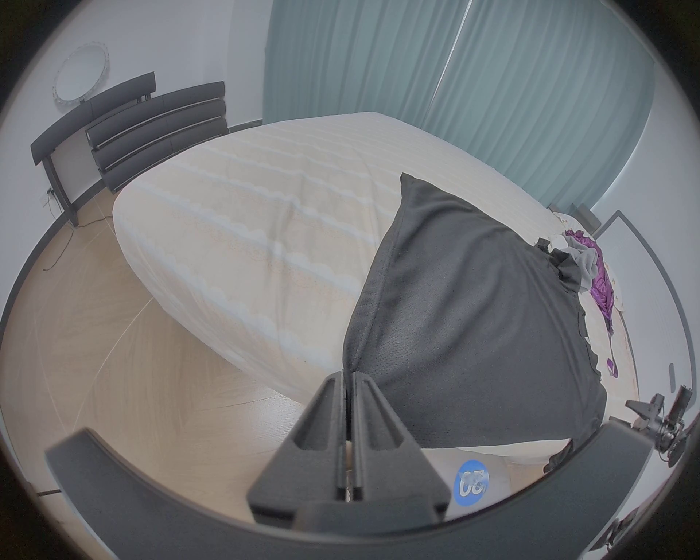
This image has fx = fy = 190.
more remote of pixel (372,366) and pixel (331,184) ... Pixel (331,184).
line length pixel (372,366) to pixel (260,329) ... 4.0 in.
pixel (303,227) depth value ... 8.7 in.
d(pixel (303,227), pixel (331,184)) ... 4.7 in.
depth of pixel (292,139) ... 15.6 in.
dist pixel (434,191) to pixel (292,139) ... 14.3 in.
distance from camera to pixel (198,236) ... 7.1 in.
